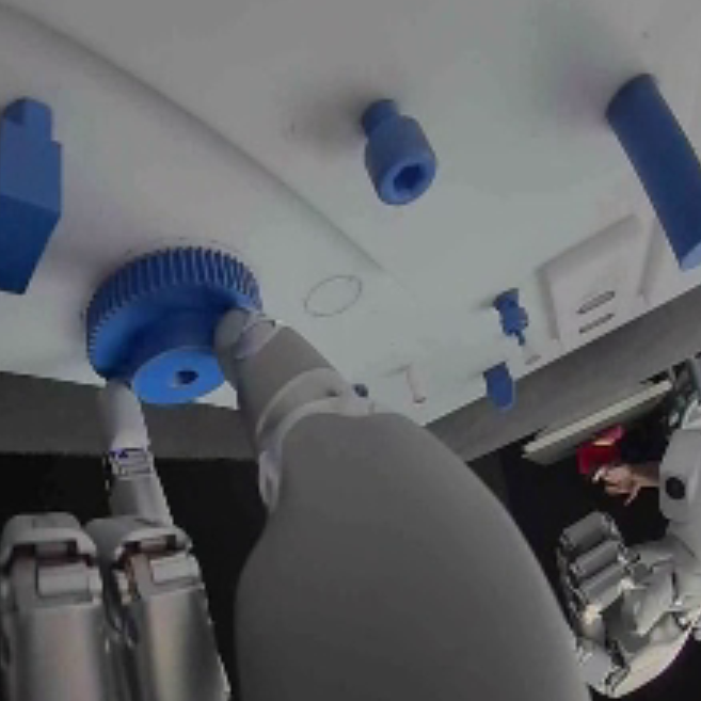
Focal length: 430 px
Question: Calculate the distance from point x=411, y=372 to the gear near x=158, y=324.
Answer: It's about 0.165 metres.

Question: Calculate the distance from point x=27, y=356 to point x=126, y=209.
Answer: It's about 0.068 metres.

Question: Calculate the distance from point x=315, y=168 to point x=52, y=353.
Answer: It's about 0.105 metres.

